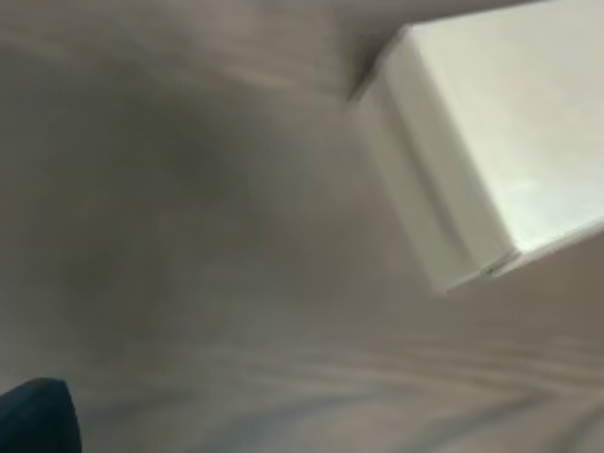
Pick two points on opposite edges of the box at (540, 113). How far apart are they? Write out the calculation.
Physical size ≈ 13.6 cm
Edge pixels: (495, 11), (593, 231)
Apparent size = sqrt((593 - 495)^2 + (231 - 11)^2) = 241 px
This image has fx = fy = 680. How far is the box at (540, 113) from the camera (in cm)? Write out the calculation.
Distance = focal length * physical size / apparent size = 680 * 13.6 / 241 = 38.4 cm
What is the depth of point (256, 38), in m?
0.447
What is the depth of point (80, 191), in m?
0.368
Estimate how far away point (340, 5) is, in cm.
48.4
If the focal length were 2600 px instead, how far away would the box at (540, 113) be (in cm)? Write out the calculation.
Distance = focal length * physical size / apparent size = 2600 * 13.6 / 241 = 146.7 cm
